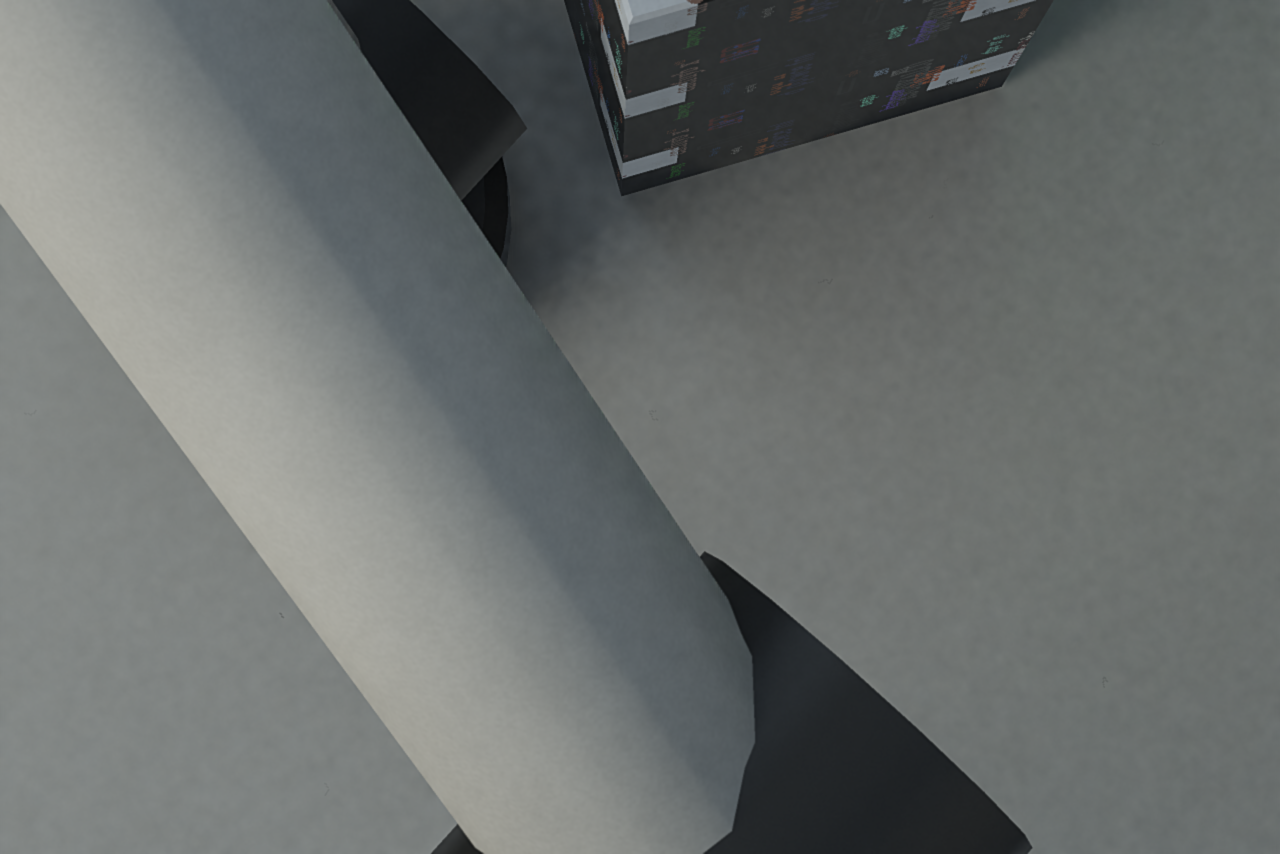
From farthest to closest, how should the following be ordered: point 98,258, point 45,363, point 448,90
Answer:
1. point 45,363
2. point 448,90
3. point 98,258

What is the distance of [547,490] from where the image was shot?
1.702ft

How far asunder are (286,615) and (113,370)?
0.055 meters

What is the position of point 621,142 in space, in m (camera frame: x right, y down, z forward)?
(-0.003, -0.048, 0.760)

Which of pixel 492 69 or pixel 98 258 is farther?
pixel 492 69

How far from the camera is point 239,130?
1.596 ft

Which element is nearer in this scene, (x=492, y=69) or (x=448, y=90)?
(x=448, y=90)

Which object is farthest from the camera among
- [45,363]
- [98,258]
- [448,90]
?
[45,363]

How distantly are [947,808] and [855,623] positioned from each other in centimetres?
27.3

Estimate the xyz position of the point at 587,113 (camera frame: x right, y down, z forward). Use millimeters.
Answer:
(-10, -58, 826)

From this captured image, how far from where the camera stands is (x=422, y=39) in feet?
2.292

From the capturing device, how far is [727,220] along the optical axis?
0.825 metres

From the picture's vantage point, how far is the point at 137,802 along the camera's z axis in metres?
0.816

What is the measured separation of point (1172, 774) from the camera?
0.818 metres

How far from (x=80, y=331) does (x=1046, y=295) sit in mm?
177

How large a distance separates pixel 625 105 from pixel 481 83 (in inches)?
0.91

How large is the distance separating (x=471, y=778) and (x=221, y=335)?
0.230ft

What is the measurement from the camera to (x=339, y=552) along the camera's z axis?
0.515m

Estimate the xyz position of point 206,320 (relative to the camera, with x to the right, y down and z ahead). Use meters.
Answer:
(-0.048, -0.012, 0.497)

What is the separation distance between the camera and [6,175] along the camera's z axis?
49.1 cm

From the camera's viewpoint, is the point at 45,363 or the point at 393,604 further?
the point at 45,363

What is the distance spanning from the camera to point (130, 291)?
0.497 meters
